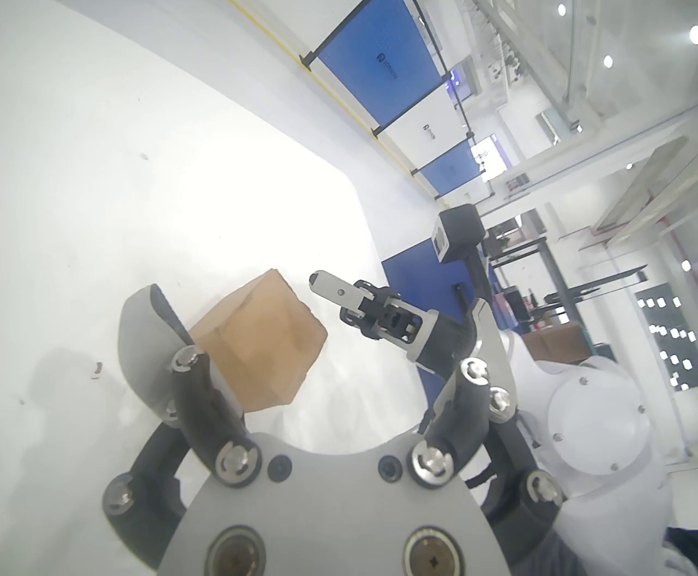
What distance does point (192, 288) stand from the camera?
0.247 meters

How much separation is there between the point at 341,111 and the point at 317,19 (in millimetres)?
865

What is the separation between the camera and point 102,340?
17.8cm

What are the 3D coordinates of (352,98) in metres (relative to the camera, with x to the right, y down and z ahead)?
(0.160, -2.219, 2.990)

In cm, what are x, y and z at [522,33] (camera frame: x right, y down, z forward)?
(318.5, -440.7, 406.0)

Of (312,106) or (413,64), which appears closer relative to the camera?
(312,106)

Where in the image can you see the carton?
(261, 339)

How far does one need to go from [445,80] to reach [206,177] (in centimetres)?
390.5

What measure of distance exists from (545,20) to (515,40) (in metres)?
0.509

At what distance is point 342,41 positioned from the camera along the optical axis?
94.99 inches

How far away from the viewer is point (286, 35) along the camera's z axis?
232.9 cm

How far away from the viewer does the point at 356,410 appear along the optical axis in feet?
1.180

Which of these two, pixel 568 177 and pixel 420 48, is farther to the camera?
pixel 568 177

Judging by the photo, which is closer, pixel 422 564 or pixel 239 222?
pixel 422 564

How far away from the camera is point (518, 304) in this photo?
0.847m

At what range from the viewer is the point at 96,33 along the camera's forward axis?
0.249 meters

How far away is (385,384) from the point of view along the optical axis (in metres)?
0.442

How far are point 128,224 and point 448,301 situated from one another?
56.5 cm
